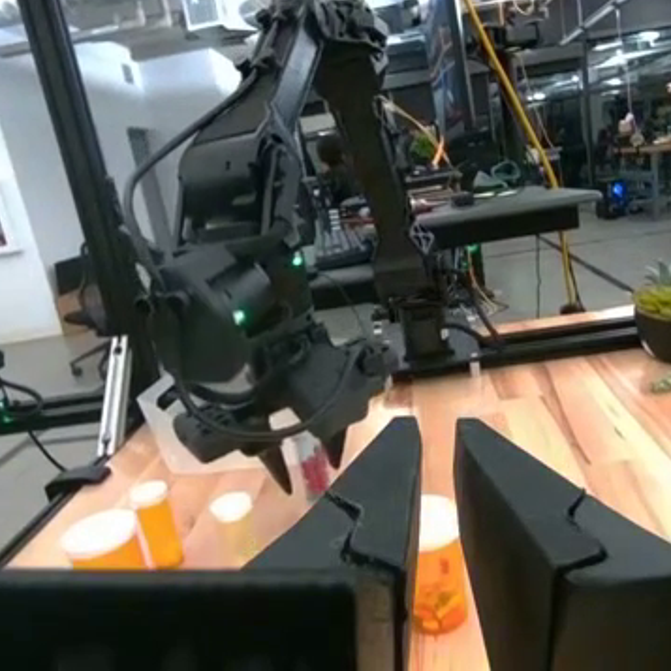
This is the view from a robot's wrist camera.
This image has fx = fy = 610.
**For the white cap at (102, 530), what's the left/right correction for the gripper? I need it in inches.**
Roughly 7.7 inches to the left.

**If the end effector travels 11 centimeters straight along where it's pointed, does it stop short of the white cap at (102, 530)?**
yes

